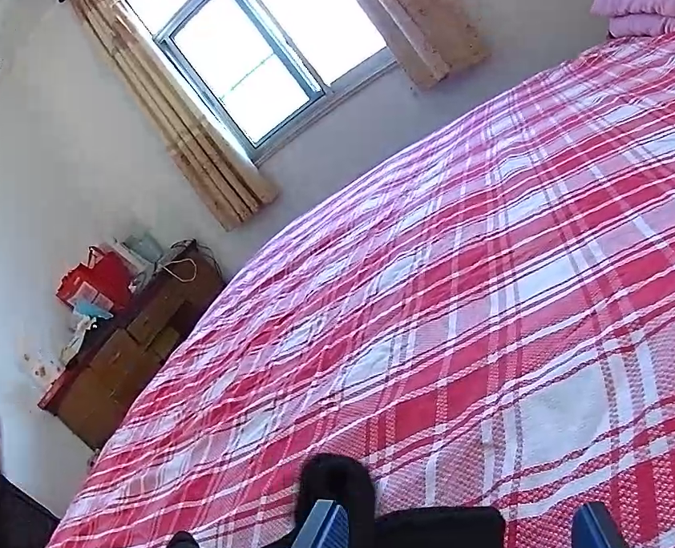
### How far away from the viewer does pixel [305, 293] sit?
about 31.7 in

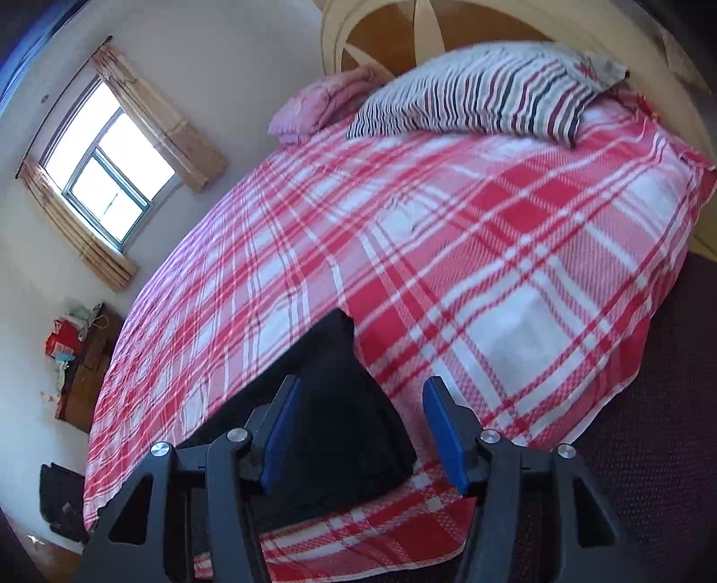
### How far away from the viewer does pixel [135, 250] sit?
about 74.5 in

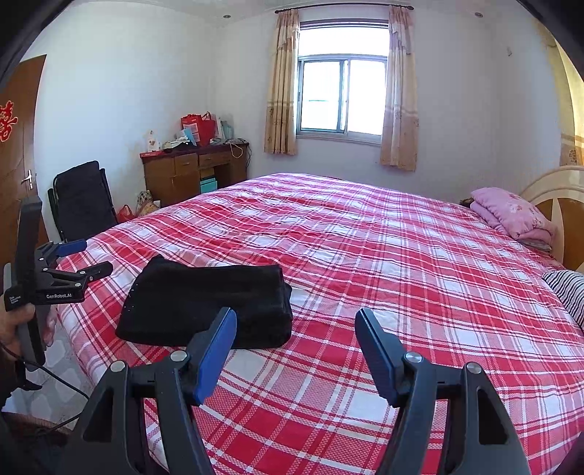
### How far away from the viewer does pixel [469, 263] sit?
about 20.4 in

